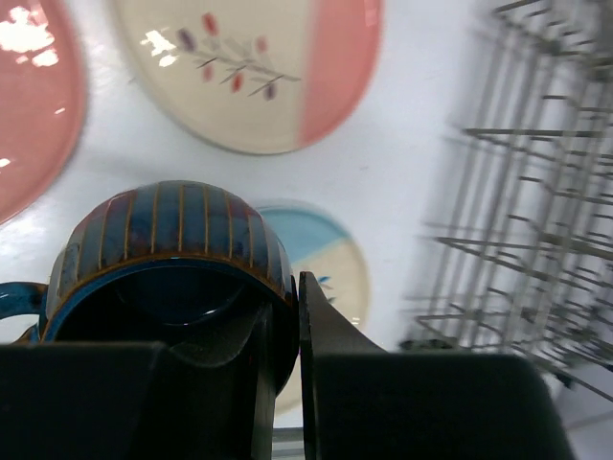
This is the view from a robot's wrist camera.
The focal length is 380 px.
Could you figure out which of point <36, 129> and point <518, 64> is farther away?
A. point <36, 129>
B. point <518, 64>
Answer: B
does point <457, 15> sit further than 80 cm away from the lens
A. Yes
B. No
Answer: B
Distance, point <518, 64> to point <379, 173>?
A. 22 cm
B. 15 cm
Answer: A
How far into the scene is point <421, 113>, counting from the camera?
A. 8 cm
B. 37 cm
C. 17 cm
Answer: B
How long would a straight line from point <36, 129> to point <457, 15> be?
A. 20 cm
B. 37 cm
C. 11 cm
Answer: B
